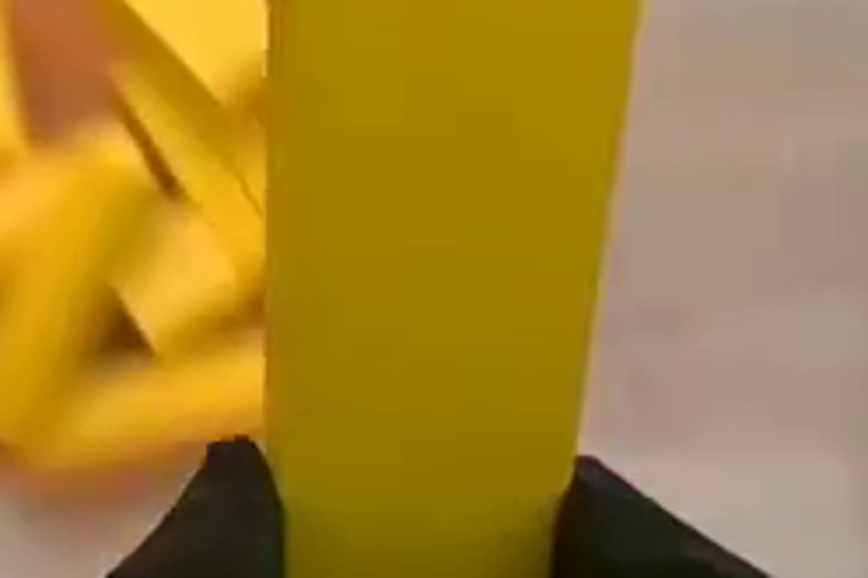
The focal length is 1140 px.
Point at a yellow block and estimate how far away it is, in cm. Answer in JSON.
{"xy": [449, 64], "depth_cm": 8.0}
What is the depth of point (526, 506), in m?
0.094
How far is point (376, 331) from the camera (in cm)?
8.8
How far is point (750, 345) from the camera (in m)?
0.332
